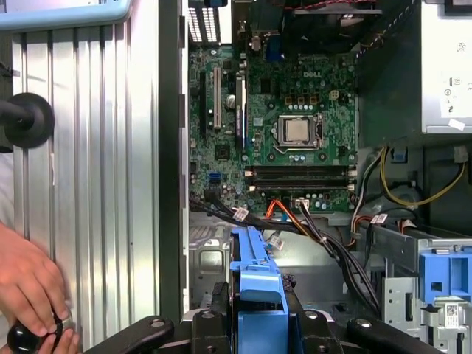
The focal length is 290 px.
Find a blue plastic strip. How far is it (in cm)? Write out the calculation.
Position in the image: (262, 330)
Endpoints: (240, 292), (282, 288)
Size in pixels = √((282 − 240)² + (292 − 288)²) = 42 px
Actual size ≈ 1.8 cm
Depth = focal length × actual size / size in pixels = 290 × 1.8 / 42 = 12.4 cm
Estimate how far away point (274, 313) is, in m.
0.115
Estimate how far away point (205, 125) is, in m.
0.421
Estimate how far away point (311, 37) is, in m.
0.335
